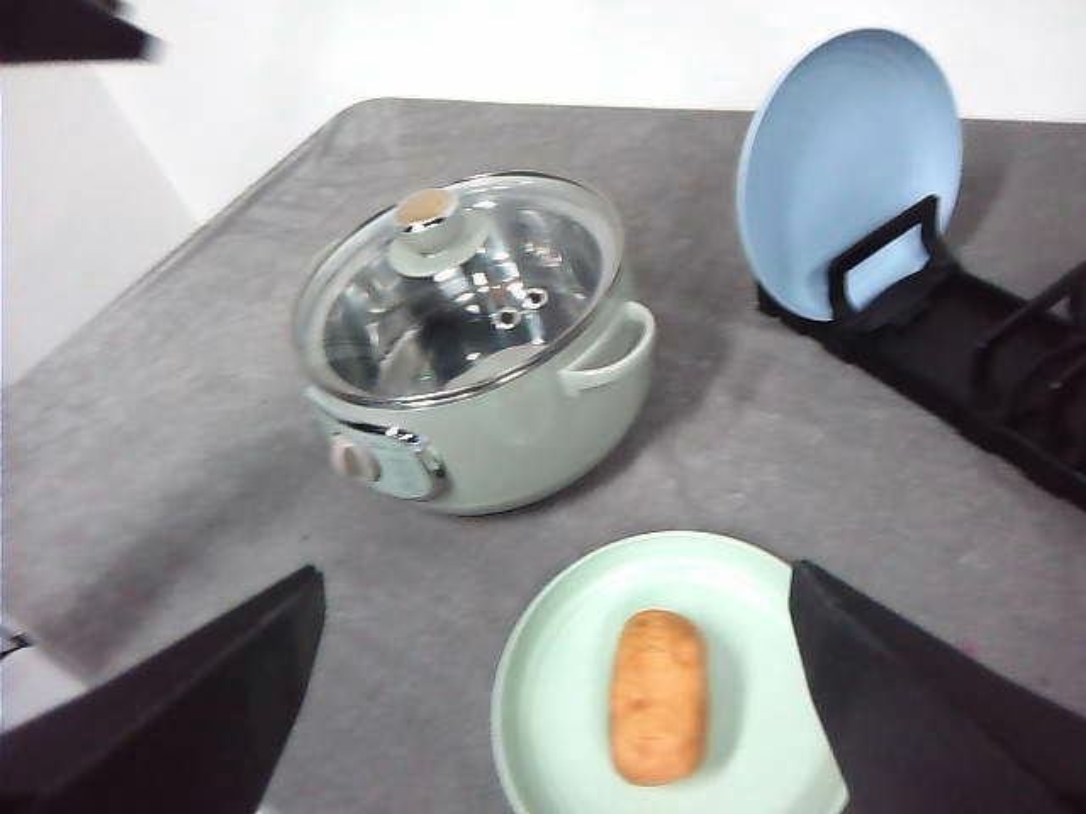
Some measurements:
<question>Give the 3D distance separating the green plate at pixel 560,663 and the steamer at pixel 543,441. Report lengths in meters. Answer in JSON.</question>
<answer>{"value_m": 0.135}</answer>
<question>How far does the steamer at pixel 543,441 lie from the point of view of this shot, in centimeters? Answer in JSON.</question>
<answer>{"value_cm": 49.0}</answer>
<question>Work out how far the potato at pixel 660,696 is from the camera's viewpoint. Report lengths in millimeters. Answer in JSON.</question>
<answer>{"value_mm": 388}</answer>
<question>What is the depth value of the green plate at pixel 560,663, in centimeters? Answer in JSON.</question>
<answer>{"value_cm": 46.1}</answer>
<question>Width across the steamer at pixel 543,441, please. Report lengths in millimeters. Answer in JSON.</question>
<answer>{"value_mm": 223}</answer>
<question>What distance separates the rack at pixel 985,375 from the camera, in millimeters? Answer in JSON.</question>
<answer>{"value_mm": 484}</answer>
